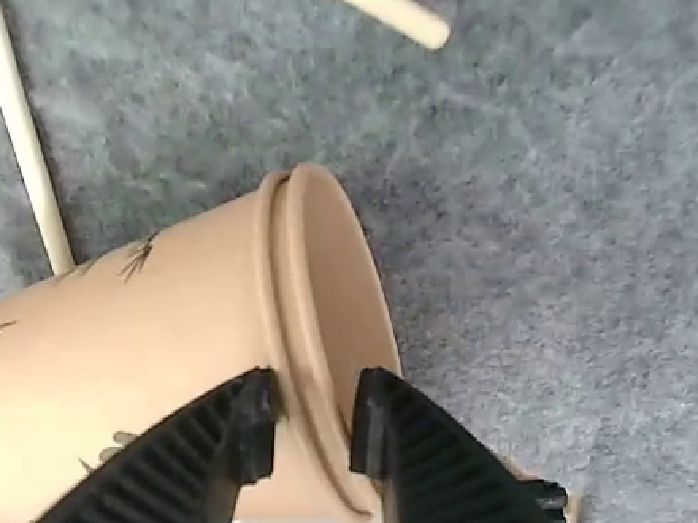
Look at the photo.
[request] What's the range from the camera to pixel (195, 416)?
A: 0.174m
B: 0.111m
[reply] B
[request] Distance of pixel (489, 197) from the lens?
A: 0.173m
B: 0.901m
C: 0.520m
D: 0.300m
[reply] A
[request] Is pixel (276, 276) or pixel (384, 122) the nearer one?
A: pixel (384, 122)
B: pixel (276, 276)
[reply] B
[request] Of pixel (325, 75) and pixel (395, 232), which is a longer way from the camera?
A: pixel (325, 75)
B: pixel (395, 232)
[reply] B
[request] Determine whether pixel (213, 352) is located at a distance greater than 0.09m from the camera.
A: Yes
B: No
[reply] A
[request] What is the distance between pixel (213, 352) and pixel (489, 197), measured point to point?
A: 0.016m
B: 0.169m
C: 0.077m
D: 0.035m
[reply] C
